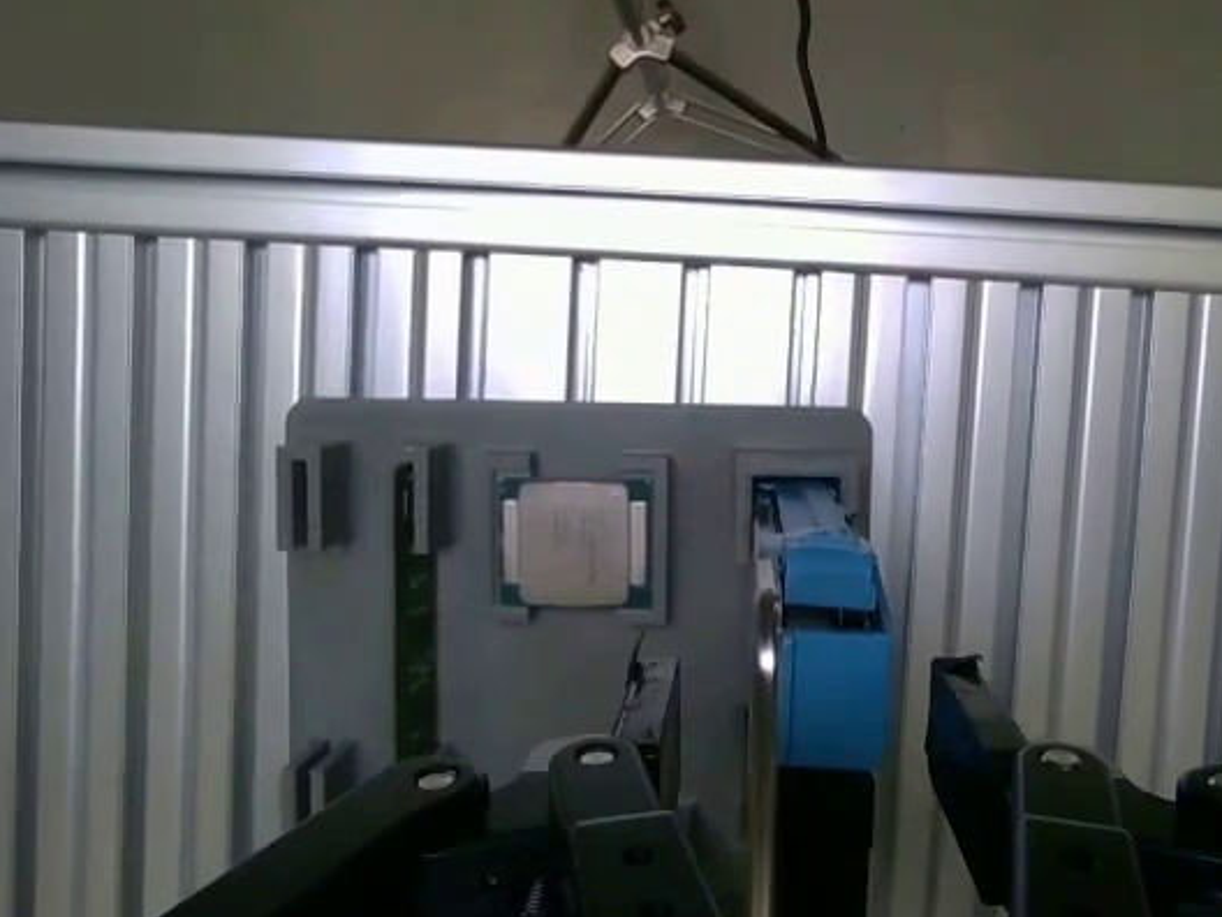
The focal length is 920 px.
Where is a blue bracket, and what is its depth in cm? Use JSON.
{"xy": [834, 640], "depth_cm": 17.1}
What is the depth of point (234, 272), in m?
0.324
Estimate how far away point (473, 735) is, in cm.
32.2
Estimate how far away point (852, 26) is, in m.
1.111
